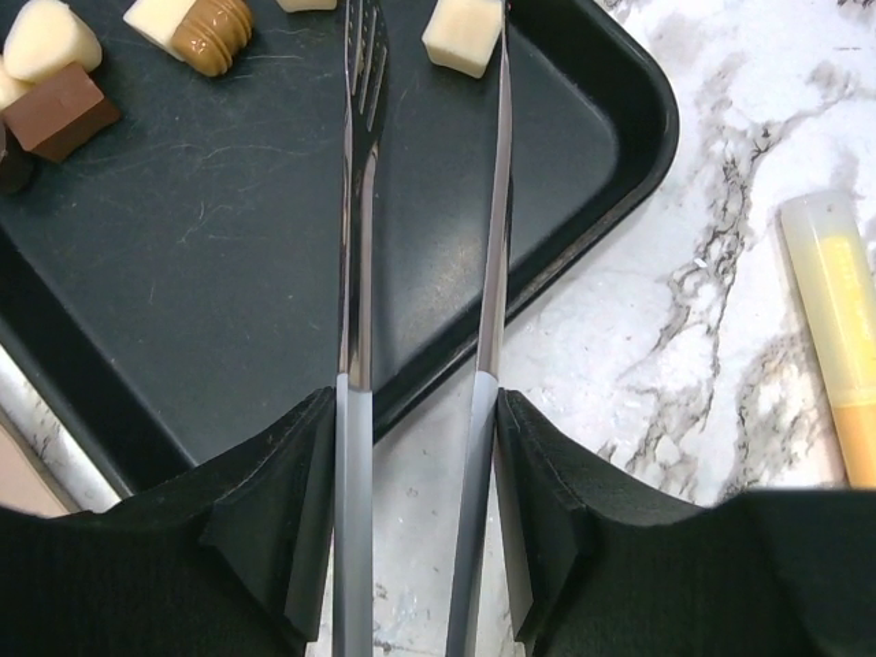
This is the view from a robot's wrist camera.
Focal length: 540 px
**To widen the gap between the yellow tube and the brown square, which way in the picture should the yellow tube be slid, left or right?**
right

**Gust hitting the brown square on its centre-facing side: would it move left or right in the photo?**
left

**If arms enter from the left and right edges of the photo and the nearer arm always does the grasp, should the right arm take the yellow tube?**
yes

